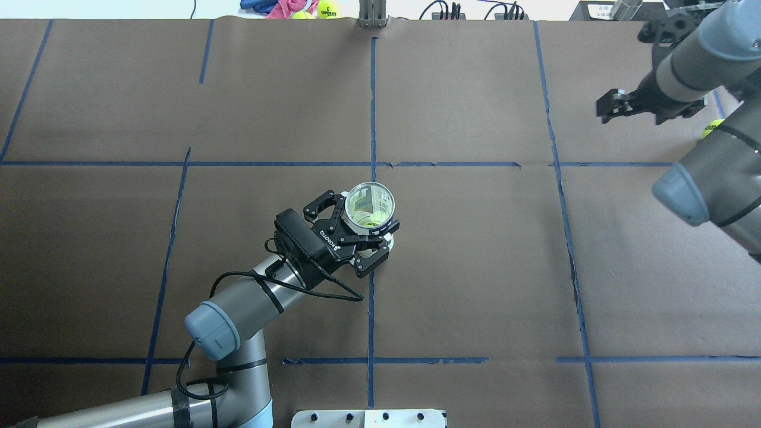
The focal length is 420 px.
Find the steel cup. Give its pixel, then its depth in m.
(622, 10), 1.079 m
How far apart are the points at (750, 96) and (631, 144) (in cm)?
45.9
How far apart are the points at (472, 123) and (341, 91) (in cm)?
31.2
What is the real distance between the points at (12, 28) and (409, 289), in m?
1.158
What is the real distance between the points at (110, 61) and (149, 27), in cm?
12.8
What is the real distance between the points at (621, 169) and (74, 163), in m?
1.178
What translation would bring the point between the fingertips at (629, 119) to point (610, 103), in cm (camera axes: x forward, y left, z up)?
-8.6, 8.3, 0.6
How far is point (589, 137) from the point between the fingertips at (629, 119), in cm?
17.1
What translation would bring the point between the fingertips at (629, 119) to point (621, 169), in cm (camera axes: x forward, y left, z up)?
14.0, -6.5, -7.6
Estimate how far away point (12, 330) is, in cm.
76.4
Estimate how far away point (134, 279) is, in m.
0.804
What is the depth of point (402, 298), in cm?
79.8
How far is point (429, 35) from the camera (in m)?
1.025
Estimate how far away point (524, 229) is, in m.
0.852
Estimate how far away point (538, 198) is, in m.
0.870
